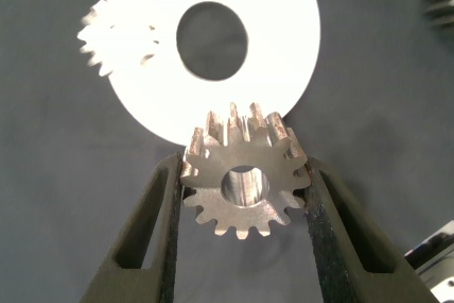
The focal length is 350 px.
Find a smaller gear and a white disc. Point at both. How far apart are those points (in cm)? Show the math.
Smaller gear: at (121, 39), depth ≈ 19.3 cm
White disc: at (168, 97), depth ≈ 23.3 cm
Gap in the image plane ≈ 3.2 cm
Depth gap = 23.3 - 19.3 = 4.0 cm
Distance = √(gap in the image plane² + depth gap²) = √(3.2² + 4.0²) = 5.1 cm
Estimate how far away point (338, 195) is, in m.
0.100
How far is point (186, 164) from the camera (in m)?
0.111
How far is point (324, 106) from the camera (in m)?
0.247
